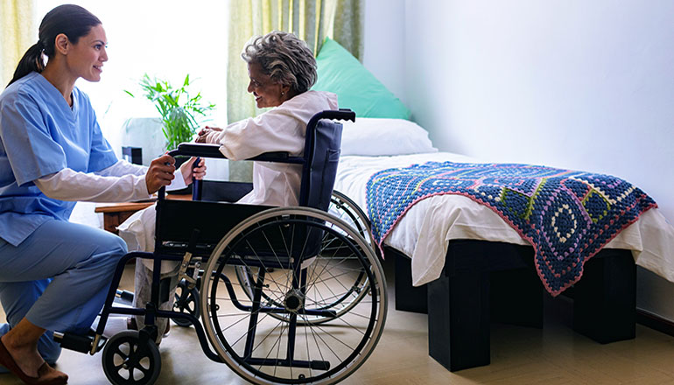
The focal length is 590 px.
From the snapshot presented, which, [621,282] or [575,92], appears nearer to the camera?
[621,282]

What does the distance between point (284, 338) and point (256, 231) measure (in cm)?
70

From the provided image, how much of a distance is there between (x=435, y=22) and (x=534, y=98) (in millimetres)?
1121

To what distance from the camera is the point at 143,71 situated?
3352 mm

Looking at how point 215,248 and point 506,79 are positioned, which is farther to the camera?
point 506,79

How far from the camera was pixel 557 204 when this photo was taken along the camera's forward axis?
1845 mm

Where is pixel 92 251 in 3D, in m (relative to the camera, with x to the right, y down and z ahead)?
(-0.69, 0.17, 1.66)

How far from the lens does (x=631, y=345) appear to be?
6.56ft

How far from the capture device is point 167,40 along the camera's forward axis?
341 cm

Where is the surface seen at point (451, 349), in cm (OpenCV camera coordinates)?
(35, 48, 178)

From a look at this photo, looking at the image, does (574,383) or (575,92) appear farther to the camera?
(575,92)

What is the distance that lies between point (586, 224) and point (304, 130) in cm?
95

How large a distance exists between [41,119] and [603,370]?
180cm

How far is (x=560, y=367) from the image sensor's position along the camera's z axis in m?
1.83

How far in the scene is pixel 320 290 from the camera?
8.63ft

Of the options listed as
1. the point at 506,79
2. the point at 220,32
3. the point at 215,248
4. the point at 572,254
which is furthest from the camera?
the point at 220,32

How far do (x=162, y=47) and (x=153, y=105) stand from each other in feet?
1.11

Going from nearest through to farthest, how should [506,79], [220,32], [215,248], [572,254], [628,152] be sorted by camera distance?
[215,248] → [572,254] → [628,152] → [506,79] → [220,32]

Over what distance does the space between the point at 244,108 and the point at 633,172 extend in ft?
7.27

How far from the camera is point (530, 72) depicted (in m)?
2.76

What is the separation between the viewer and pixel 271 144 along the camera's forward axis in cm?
158

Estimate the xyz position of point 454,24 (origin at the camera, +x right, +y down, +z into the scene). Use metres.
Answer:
(0.68, -0.97, 3.41)

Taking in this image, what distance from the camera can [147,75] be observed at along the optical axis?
3271 millimetres
